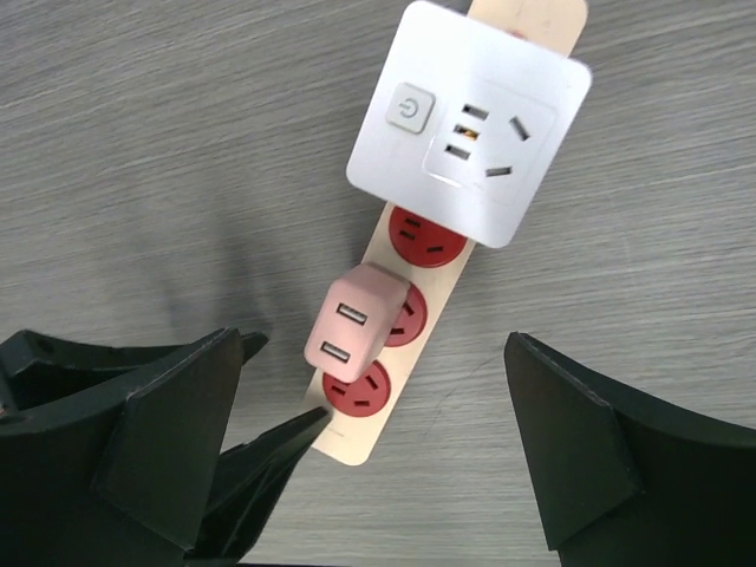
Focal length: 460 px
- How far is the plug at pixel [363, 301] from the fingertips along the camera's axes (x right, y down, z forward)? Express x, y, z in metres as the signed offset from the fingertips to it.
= -0.004, -0.011, 0.032
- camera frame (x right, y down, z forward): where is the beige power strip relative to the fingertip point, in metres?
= 0.072, -0.121, 0.034
